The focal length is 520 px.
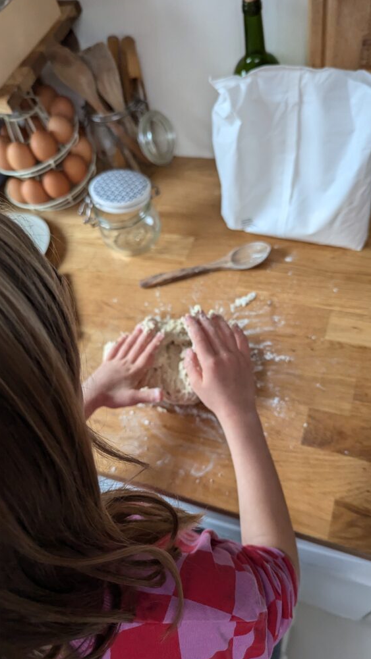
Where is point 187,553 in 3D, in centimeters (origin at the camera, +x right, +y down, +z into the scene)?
(0, 21, 48)

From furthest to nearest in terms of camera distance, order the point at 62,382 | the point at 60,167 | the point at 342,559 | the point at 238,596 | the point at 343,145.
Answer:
1. the point at 60,167
2. the point at 343,145
3. the point at 342,559
4. the point at 238,596
5. the point at 62,382

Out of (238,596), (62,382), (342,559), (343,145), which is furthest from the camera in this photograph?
(343,145)

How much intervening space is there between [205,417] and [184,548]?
209mm

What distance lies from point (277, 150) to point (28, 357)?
576mm

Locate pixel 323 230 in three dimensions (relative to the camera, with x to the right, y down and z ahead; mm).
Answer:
(208, -150, 781)

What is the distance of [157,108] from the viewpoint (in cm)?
99

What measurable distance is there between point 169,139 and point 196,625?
837 mm

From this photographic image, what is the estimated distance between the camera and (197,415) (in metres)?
0.69

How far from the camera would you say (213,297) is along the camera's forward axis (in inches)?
31.2

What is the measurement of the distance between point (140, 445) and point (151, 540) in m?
0.22

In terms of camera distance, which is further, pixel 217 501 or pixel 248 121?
pixel 248 121

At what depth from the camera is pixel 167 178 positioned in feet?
3.28

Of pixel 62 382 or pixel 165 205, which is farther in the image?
pixel 165 205

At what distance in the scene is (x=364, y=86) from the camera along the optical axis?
26.0 inches

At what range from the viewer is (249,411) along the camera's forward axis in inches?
24.8

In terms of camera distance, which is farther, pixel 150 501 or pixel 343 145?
pixel 343 145

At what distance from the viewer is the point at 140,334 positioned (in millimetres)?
733

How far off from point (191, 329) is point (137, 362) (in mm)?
91

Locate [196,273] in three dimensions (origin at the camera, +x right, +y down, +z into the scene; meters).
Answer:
(0.02, -0.09, 0.83)

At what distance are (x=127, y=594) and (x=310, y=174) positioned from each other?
0.60 meters

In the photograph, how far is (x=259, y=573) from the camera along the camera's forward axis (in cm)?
51

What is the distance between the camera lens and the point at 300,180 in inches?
30.4
